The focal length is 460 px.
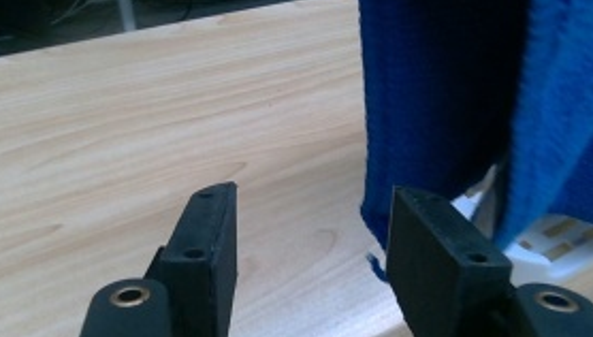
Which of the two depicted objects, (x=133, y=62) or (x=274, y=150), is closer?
(x=274, y=150)

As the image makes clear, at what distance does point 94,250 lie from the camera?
204 mm

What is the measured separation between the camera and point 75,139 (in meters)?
0.26

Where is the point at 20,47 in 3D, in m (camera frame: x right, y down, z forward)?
(-0.933, -0.407, 1.527)

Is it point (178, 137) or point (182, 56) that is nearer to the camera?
point (178, 137)

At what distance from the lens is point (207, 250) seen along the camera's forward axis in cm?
7.5

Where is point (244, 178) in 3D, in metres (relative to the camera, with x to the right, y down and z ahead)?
(-0.028, 0.005, 0.247)

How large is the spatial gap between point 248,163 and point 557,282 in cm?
15.6

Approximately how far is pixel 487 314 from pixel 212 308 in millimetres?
44

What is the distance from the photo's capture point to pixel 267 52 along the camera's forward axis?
34.7 cm

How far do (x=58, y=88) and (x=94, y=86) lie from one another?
0.02 meters

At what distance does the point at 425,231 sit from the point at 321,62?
0.882 ft

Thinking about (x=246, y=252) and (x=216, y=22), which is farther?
(x=216, y=22)

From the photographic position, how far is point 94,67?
31.6cm

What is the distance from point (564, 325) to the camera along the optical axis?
0.06 meters

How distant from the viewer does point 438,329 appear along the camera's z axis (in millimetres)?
80

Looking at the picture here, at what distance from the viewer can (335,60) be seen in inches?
13.51

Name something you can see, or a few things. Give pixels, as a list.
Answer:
- blue terry cloth [542,77]
